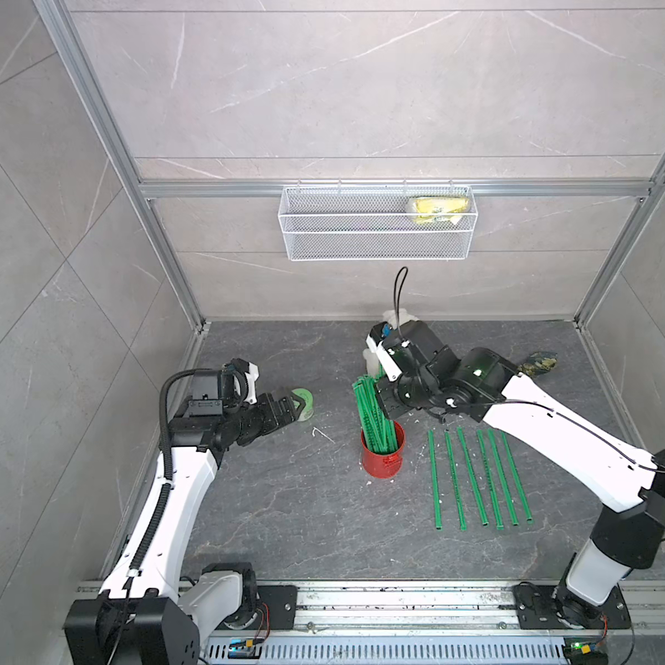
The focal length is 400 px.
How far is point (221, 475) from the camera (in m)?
0.92
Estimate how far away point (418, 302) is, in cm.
123.1
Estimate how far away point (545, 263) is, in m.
1.11
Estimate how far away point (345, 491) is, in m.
0.90
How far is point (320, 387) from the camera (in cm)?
107.3
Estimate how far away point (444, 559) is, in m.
0.81
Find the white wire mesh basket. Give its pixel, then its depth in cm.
(432, 222), 90.8 cm
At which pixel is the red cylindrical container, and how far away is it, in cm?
(382, 466), 85.3 cm
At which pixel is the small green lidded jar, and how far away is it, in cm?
(304, 394), 100.3 cm
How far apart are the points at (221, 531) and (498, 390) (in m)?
0.68
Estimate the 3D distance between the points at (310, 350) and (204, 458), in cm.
65.9
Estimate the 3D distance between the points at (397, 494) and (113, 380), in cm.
66.7
